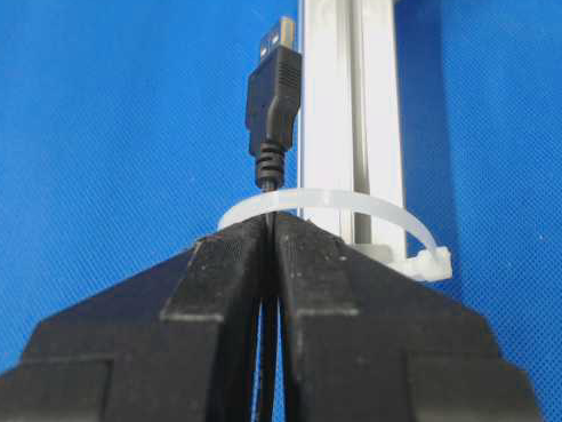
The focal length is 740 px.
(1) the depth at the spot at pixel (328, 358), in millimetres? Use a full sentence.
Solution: Judging by eye, the spot at pixel (328, 358) is 86 millimeters from the camera.
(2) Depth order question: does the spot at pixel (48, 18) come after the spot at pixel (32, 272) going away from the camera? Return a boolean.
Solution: True
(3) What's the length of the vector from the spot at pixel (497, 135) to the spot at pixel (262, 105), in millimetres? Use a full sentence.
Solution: The actual distance between the spot at pixel (497, 135) and the spot at pixel (262, 105) is close to 128 millimeters.
